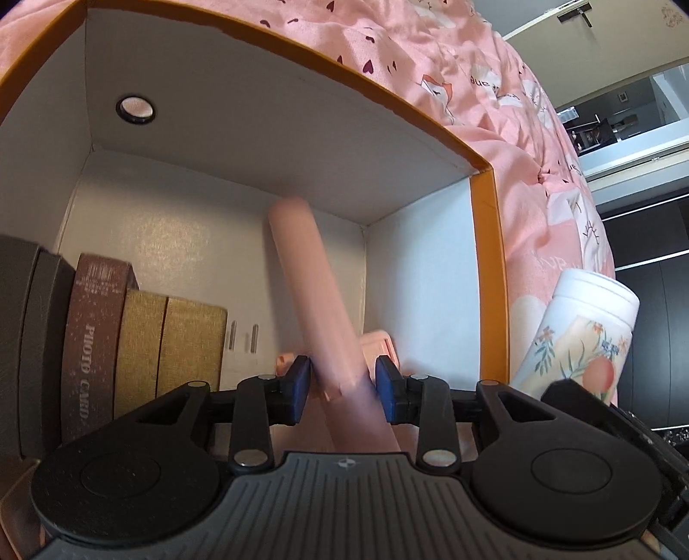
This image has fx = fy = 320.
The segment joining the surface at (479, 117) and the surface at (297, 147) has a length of 35 cm.
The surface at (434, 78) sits 35 cm from the camera.
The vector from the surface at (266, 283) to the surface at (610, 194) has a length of 205 cm.
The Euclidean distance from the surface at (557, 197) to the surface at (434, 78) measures 26 cm.
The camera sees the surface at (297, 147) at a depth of 16 cm.
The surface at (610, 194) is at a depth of 135 cm.
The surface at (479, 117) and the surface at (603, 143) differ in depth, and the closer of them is the surface at (479, 117).
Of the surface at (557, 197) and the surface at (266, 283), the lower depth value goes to the surface at (266, 283).
